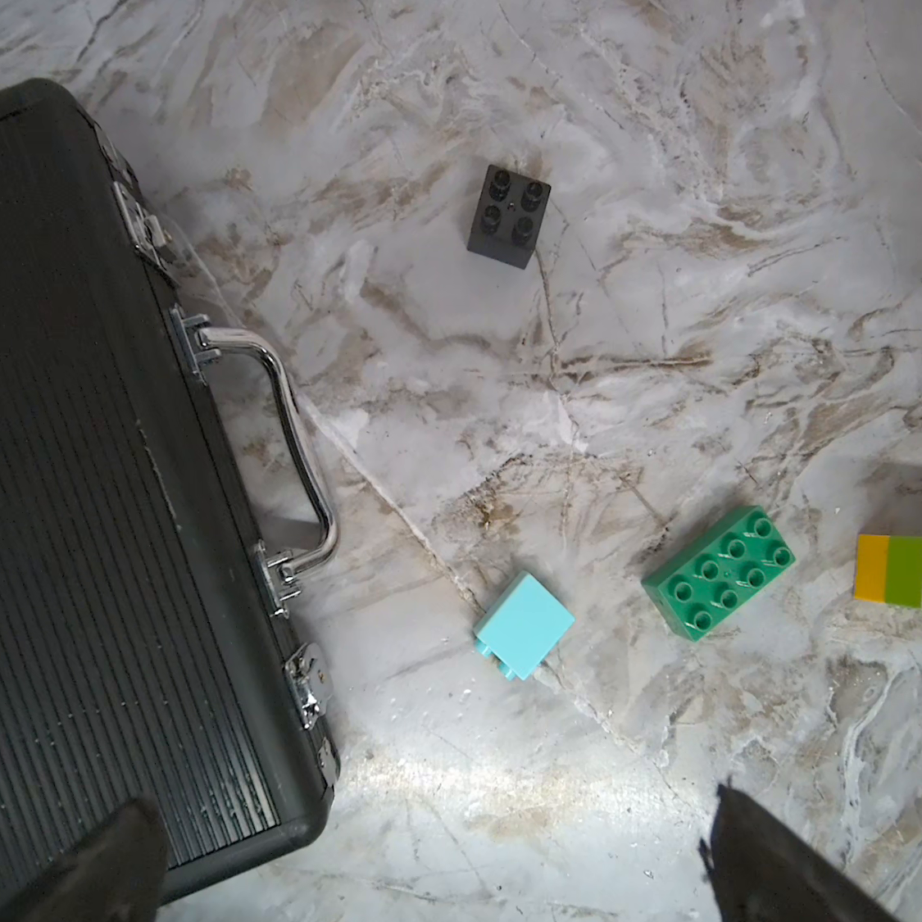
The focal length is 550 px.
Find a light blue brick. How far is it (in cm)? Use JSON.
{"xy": [524, 624], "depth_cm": 26.6}
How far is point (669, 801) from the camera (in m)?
0.285
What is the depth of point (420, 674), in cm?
27.9
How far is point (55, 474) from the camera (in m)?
0.209
